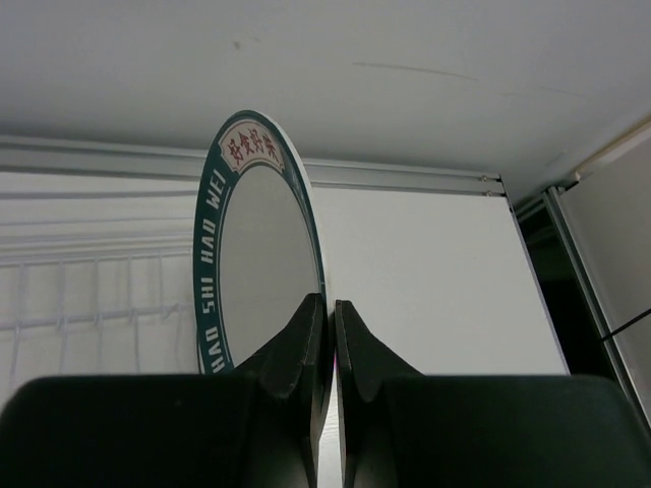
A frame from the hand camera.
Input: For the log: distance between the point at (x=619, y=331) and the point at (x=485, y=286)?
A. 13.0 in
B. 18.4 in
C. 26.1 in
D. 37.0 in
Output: A
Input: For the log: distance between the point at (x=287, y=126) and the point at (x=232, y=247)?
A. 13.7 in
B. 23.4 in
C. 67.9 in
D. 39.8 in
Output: A
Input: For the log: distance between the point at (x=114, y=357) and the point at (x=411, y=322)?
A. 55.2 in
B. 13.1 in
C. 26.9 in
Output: B
